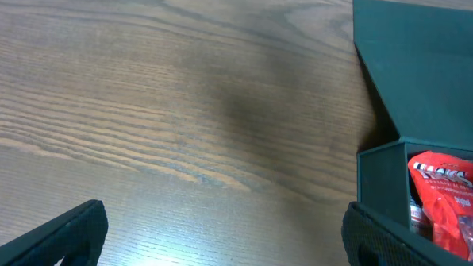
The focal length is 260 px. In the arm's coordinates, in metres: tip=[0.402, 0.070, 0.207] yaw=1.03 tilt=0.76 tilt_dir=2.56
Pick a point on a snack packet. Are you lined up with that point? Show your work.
Snack packet: pixel (441, 173)
Where the gripper would land if it went straight down: (214, 207)
Error right in the picture ~ 0.241 m
Error up in the picture ~ 0.035 m
Picture right, in the arm's axes = (cos(yaw), sin(yaw)) = (cos(1.03), sin(1.03)) = (0.515, 0.857)
Picture up, in the arm's axes = (-sin(yaw), cos(yaw)) = (-0.857, 0.515)
Move = error right * picture right + error up * picture up = 0.241 * (0.515, 0.857) + 0.035 * (-0.857, 0.515) = (0.094, 0.225) m
New position = tip + move = (0.402, 0.070) + (0.094, 0.225) = (0.496, 0.295) m
Distance to move = sqrt(0.094**2 + 0.225**2) = 0.244 m
Lined up (within 0.02 m)? 0.244 >= 0.02, so no
